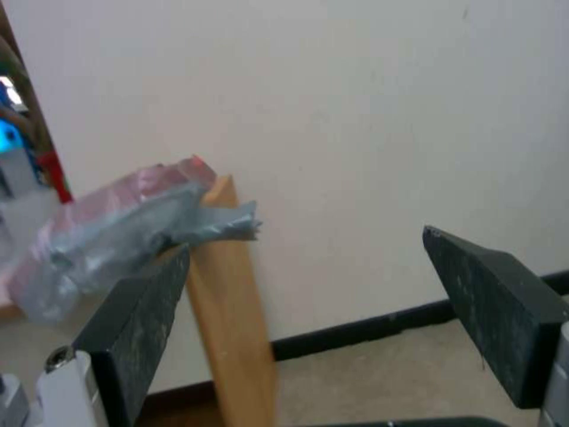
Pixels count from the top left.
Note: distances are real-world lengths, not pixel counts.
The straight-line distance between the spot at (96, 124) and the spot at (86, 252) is 50.0 cm.
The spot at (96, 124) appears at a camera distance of 69.4 cm.
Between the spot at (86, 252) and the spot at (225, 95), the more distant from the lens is the spot at (225, 95).
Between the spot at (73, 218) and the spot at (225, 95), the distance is 44.5 cm.
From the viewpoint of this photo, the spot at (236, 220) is 38.2 cm away.
